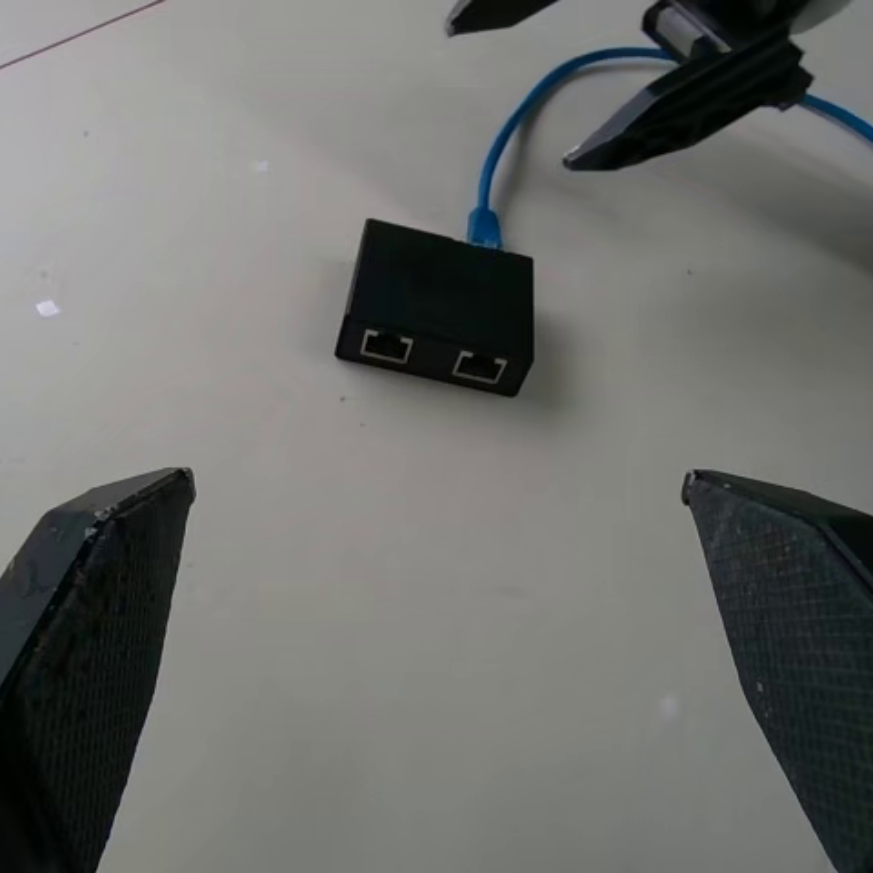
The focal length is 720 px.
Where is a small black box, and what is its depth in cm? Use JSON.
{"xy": [437, 308], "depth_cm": 20.9}
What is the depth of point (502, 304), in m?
0.216
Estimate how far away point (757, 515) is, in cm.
8.5
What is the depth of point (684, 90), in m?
0.218
